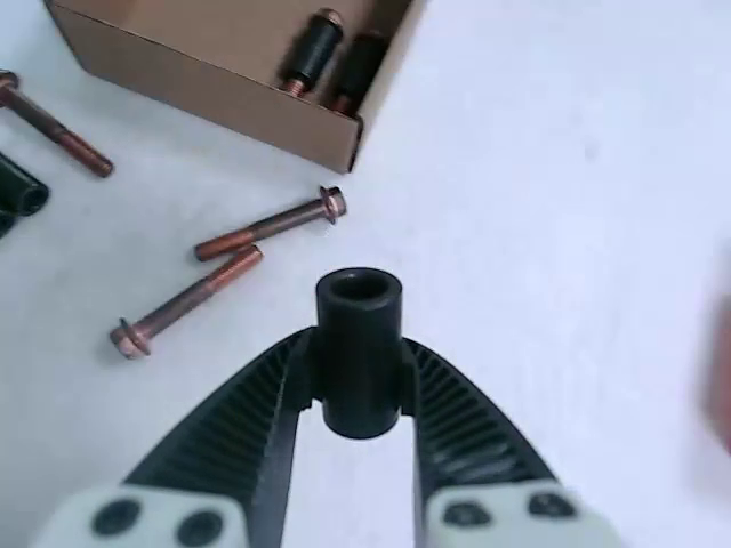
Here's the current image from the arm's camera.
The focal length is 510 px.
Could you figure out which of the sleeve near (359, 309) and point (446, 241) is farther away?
Point (446, 241)
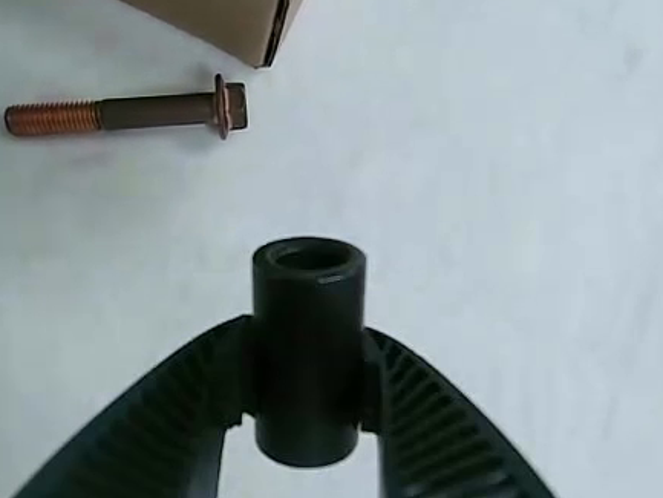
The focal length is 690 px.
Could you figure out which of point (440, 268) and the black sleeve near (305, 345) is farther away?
Point (440, 268)
